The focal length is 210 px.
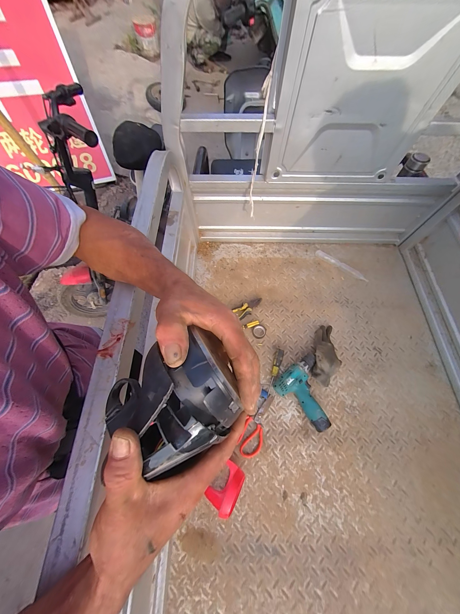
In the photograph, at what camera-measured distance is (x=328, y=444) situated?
2.148 feet

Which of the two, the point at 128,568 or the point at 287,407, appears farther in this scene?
the point at 287,407

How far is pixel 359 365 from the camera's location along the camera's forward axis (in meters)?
0.76

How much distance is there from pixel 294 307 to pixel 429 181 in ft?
2.15

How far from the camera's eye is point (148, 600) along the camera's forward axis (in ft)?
1.56

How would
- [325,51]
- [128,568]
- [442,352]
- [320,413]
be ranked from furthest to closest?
[442,352], [320,413], [325,51], [128,568]

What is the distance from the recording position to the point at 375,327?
0.82 m

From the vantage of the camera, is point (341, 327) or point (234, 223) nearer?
point (341, 327)

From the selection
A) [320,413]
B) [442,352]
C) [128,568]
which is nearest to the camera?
[128,568]

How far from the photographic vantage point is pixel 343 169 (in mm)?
687

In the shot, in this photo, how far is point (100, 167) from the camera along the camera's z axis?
1.89 m

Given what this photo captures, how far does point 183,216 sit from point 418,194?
888 millimetres

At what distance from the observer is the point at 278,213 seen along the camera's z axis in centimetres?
87.7

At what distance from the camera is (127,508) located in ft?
0.50

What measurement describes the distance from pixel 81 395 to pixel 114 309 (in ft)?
0.55

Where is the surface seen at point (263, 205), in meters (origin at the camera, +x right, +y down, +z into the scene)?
(0.130, -0.397, 0.834)

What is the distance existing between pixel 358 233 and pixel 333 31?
0.71 m

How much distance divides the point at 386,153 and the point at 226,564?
1.23 m

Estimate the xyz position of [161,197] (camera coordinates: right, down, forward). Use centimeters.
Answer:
(-23.1, -37.2, 72.1)

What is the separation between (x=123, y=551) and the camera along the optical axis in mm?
154

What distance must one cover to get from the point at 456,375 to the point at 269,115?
3.373 feet

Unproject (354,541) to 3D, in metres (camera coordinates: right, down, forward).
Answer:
(0.332, 0.625, 0.566)

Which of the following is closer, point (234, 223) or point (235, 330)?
point (235, 330)
